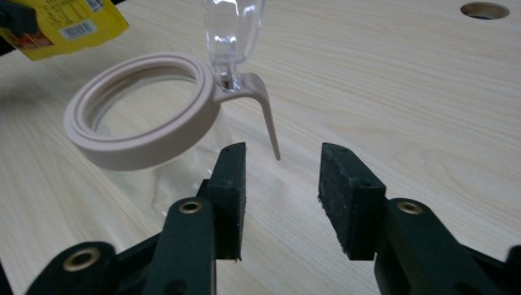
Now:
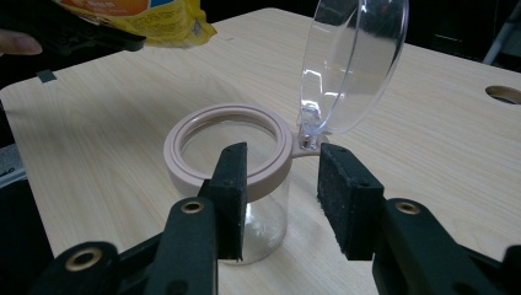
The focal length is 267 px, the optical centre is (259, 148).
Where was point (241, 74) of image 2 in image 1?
[194, 32]
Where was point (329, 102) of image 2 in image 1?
[245, 29]
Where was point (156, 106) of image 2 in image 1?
hidden
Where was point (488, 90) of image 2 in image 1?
[464, 9]
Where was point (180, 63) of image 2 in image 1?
[128, 31]
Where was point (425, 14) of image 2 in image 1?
out of view
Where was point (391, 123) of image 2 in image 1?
[357, 60]
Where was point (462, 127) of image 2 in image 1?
[434, 52]
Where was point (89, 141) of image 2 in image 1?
[32, 129]
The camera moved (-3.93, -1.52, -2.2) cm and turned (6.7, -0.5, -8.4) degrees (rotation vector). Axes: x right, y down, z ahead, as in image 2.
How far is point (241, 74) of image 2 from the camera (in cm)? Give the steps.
Match in image 1: (194, 32)
Lens distortion: small
With the camera's turn undone = (194, 32) rotated by (-6.7, 0.5, 8.4) degrees = (214, 60)
Shift in x = 214 − 241 = -27 px
Pixels from centre = 214 − 259 = -45 px
Depth = (focal length × move right − pixels from centre × move ahead) ÷ shift = (267 × (-3.93) − (-45) × (-2.2)) ÷ (-27) = (-1049.31 − 99) ÷ (-27) = -1148.31 ÷ (-27) = 42.5 cm
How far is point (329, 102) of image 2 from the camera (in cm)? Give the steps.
Match in image 1: (245, 29)
Lens distortion: small
With the camera's turn undone = (245, 29) rotated by (-6.7, 0.5, 8.4) degrees = (262, 64)
Shift in x = 262 − 329 = -67 px
Pixels from centre = 262 − 259 = 3 px
Depth = (focal length × move right − pixels from centre × move ahead) ÷ shift = (267 × (-3.93) − 3 × (-2.2)) ÷ (-67) = (-1049.31 − (-6.6)) ÷ (-67) = -1042.71 ÷ (-67) = 15.6 cm
